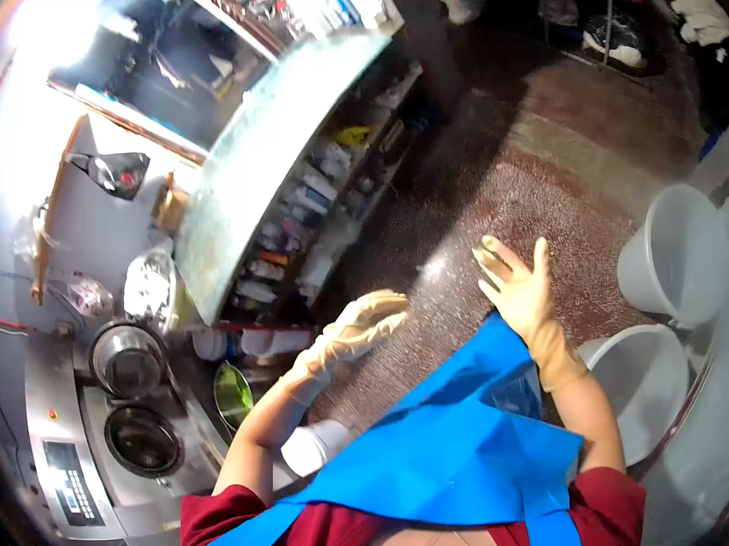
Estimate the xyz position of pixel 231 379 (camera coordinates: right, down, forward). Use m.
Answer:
(-0.880, 0.701, 1.605)

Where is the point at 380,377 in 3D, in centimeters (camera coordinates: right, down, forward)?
(8.3, 57.5, 146.4)

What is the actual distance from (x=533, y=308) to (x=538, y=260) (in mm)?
70

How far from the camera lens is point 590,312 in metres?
1.00

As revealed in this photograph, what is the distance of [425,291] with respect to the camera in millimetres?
1426

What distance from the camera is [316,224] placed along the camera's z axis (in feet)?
4.12

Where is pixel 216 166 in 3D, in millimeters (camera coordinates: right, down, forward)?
(-765, -532, 1220)

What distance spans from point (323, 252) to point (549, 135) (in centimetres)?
146.2

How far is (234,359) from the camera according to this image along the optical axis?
188.7 cm

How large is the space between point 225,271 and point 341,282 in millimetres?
678

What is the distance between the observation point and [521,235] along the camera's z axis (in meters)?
1.23

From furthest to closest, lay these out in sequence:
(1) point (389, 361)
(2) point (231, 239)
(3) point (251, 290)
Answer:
1. (1) point (389, 361)
2. (3) point (251, 290)
3. (2) point (231, 239)

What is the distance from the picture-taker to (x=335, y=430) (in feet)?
4.44

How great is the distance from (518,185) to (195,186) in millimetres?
1762

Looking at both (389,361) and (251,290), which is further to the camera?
(389,361)

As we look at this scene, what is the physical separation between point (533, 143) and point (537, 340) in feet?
4.73

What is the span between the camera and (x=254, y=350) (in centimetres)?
150.1

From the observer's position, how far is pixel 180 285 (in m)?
1.50

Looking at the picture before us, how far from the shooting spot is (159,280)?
1.14m

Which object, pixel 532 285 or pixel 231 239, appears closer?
pixel 532 285

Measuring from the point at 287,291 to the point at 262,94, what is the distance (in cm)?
101.0

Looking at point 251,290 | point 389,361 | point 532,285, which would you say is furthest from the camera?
point 389,361
